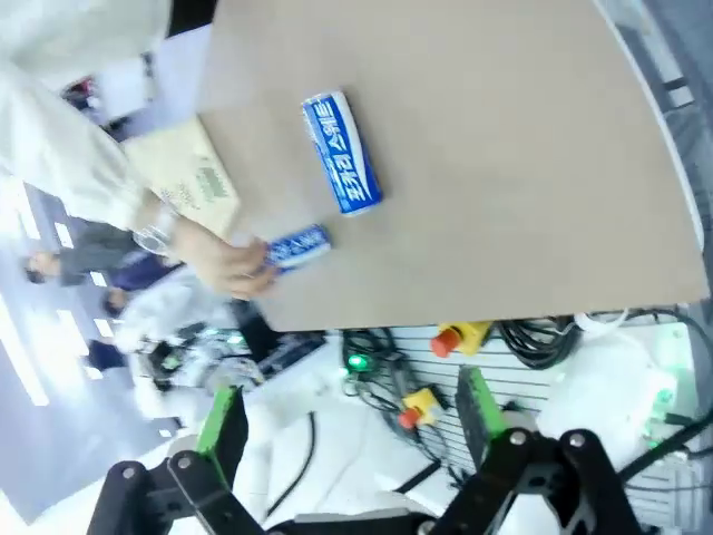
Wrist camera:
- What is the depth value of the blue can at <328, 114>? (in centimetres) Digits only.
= 39.9
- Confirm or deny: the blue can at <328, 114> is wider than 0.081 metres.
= no
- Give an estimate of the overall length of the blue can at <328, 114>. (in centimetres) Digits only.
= 13.4
